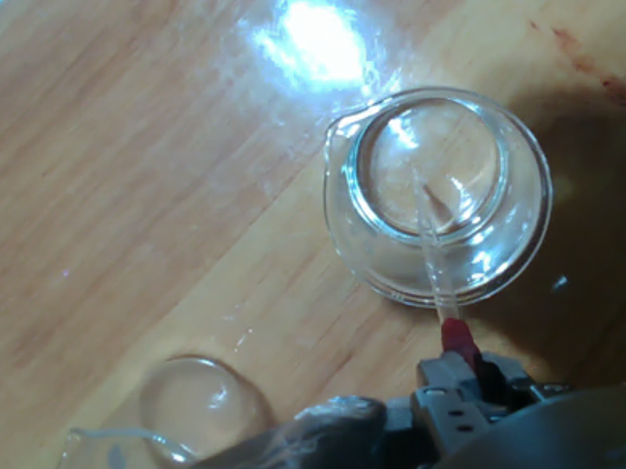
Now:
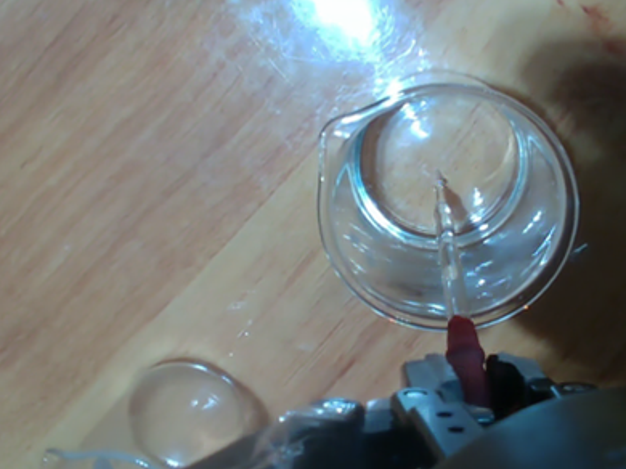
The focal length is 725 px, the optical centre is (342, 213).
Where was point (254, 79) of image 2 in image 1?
[260, 94]
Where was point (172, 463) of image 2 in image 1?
[179, 457]
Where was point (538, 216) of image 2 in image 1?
[516, 213]
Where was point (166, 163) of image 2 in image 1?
[177, 171]
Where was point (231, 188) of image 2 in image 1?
[238, 194]
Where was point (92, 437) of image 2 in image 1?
[102, 433]
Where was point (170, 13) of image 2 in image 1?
[184, 35]
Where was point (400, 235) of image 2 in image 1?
[393, 234]
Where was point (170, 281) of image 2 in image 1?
[180, 282]
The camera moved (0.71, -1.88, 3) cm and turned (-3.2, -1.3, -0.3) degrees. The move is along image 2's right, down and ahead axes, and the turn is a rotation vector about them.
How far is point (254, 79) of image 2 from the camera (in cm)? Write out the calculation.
In image 1: (260, 94)
Lens distortion: small
Without the rotation = (260, 94) rotated by (3.2, 1.3, 0.3) degrees = (277, 52)
Parallax in y = 52 - 79 = -27 px
Pixels from centre = 52 - 213 = -161 px
Depth = (focal length · move down - pixels from centre · move ahead) / parallax = (725 · (-1.88) - (-161) · 3) / (-27) = (-1363 - (-483)) / (-27) = -880 / (-27) = 32.6 cm
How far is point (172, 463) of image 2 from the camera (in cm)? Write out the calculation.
In image 1: (179, 457)
Lens distortion: small
Without the rotation = (179, 457) rotated by (3.2, 1.3, 0.3) degrees = (198, 411)
Parallax in y = 411 - 463 = -52 px
Pixels from centre = 411 - 213 = 198 px
Depth = (focal length · move down - pixels from centre · move ahead) / parallax = (725 · (-1.88) - 198 · 3) / (-52) = (-1363 - 594) / (-52) = -1957 / (-52) = 37.6 cm
